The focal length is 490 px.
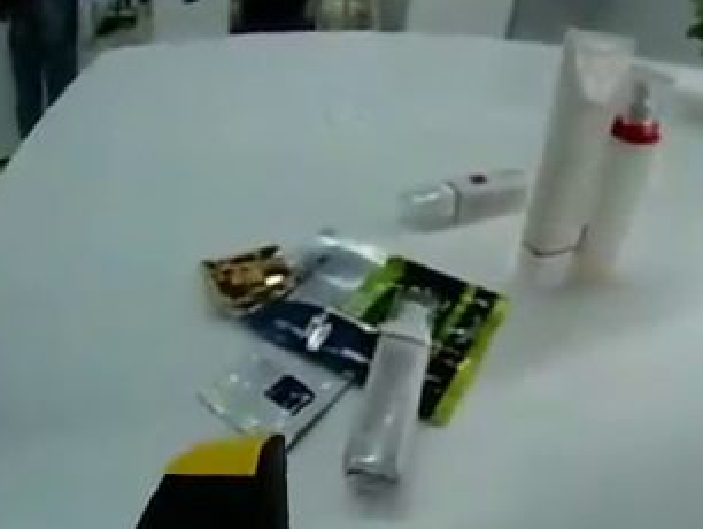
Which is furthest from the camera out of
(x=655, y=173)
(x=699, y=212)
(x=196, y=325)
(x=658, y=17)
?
(x=658, y=17)

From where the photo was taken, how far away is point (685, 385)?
25.2 centimetres

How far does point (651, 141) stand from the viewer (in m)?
0.28

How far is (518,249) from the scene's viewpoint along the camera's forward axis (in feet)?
1.24

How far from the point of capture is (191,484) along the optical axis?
0.10m

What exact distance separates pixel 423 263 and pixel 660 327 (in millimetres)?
184

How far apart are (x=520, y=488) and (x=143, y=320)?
0.25 meters

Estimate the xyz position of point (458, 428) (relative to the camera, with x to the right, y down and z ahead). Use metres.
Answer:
(0.052, 0.088, 0.246)

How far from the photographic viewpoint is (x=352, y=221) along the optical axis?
1.337ft

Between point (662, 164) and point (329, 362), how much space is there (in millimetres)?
535

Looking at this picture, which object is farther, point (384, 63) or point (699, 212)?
point (384, 63)

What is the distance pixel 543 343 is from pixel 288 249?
0.655 ft

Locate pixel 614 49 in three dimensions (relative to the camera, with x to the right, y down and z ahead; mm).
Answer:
(151, -132, 241)

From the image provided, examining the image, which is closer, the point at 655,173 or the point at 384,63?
the point at 655,173

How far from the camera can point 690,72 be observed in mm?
1203

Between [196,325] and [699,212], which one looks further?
[699,212]

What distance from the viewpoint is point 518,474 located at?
0.723 ft

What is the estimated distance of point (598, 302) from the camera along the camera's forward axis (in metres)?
0.32

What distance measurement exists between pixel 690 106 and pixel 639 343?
85.7 cm

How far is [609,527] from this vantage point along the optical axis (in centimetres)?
18.8

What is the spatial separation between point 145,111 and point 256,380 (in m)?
0.49

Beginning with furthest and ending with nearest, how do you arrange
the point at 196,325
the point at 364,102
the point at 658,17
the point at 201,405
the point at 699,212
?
the point at 658,17 → the point at 364,102 → the point at 699,212 → the point at 196,325 → the point at 201,405

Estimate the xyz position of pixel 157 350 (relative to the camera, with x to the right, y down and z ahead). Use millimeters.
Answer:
(-128, 54, 291)
